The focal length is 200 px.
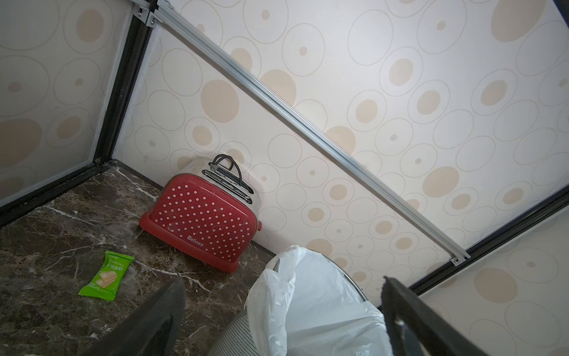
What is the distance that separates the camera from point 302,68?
19.90 inches

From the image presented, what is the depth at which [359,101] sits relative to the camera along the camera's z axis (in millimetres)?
537

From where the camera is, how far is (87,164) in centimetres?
57.8

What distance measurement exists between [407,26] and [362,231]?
0.58 meters

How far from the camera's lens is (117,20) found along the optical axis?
1.369 ft

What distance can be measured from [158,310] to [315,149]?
0.56 m

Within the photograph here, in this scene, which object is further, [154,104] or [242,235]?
[154,104]

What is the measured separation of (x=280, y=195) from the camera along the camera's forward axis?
2.232ft

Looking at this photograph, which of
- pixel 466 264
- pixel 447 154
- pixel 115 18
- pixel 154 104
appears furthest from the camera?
pixel 466 264

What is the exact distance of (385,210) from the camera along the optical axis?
2.260ft

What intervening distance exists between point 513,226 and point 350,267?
55.8cm

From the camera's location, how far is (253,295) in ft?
0.94

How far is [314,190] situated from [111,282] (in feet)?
1.78

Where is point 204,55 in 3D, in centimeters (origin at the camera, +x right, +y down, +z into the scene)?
(-19.6, -28.9, 49.8)

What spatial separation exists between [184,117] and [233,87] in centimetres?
16.8

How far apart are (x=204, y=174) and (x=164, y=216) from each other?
5.31 inches

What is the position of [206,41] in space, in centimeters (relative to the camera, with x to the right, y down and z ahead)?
(-17.7, -29.9, 46.6)

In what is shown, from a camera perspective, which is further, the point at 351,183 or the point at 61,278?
the point at 351,183

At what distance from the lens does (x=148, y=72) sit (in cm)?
52.1

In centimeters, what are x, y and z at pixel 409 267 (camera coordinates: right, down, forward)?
(51.4, 33.7, 79.9)

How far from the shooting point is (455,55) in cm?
48.5

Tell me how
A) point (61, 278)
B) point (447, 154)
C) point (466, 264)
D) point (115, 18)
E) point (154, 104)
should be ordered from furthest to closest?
point (466, 264)
point (447, 154)
point (154, 104)
point (115, 18)
point (61, 278)
